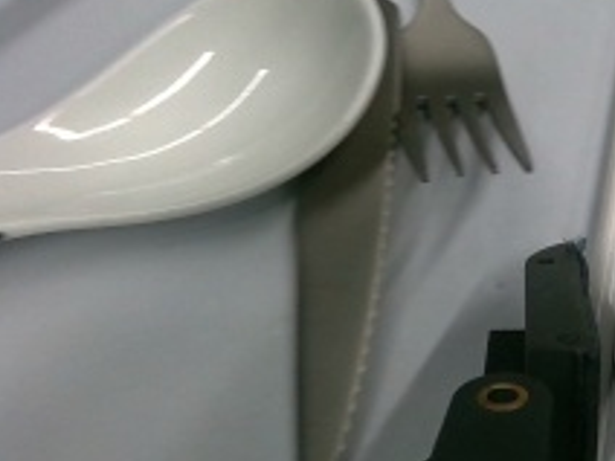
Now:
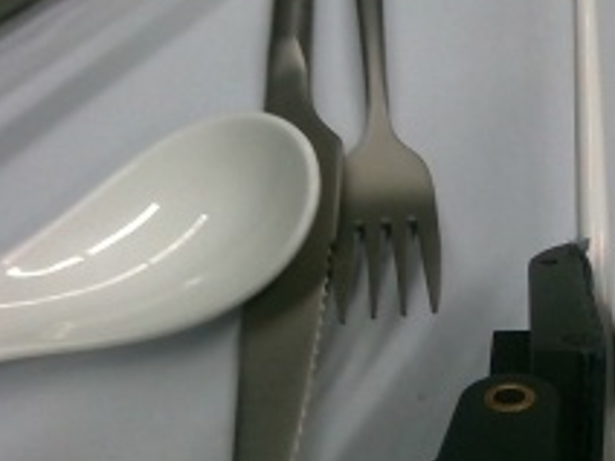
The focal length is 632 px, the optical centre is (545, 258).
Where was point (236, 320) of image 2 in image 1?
[292, 200]
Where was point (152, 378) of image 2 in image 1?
[203, 260]
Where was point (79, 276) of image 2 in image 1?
[121, 141]
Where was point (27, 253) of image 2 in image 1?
[67, 113]
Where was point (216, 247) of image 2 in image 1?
[271, 113]
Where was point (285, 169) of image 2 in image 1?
[347, 25]
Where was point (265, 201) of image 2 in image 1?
[324, 62]
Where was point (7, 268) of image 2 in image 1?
[44, 129]
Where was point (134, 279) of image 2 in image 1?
[182, 146]
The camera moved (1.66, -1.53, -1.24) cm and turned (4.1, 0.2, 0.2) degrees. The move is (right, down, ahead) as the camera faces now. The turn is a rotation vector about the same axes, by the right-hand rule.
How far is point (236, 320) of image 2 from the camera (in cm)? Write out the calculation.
In image 1: (292, 200)
Lens distortion: small
Without the rotation = (292, 200) rotated by (-4.1, -0.2, -0.2) degrees = (290, 246)
Parallax in y = 246 - 320 = -74 px
Pixels from centre = 246 - 258 = -12 px
Depth = (focal length * move down - pixels from centre * move ahead) / parallax = (632 * (-1.53) - (-12) * (-1.24)) / (-74) = (-966.96 - 14.88) / (-74) = -981.84 / (-74) = 13.3 cm
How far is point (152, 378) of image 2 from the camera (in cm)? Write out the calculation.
In image 1: (203, 260)
Lens distortion: small
Without the rotation = (203, 260) rotated by (-4.1, -0.2, -0.2) degrees = (199, 307)
Parallax in y = 307 - 378 = -71 px
Pixels from centre = 307 - 258 = 49 px
Depth = (focal length * move down - pixels from centre * move ahead) / parallax = (632 * (-1.53) - 49 * (-1.24)) / (-71) = (-966.96 - (-60.76)) / (-71) = -906.2 / (-71) = 12.8 cm
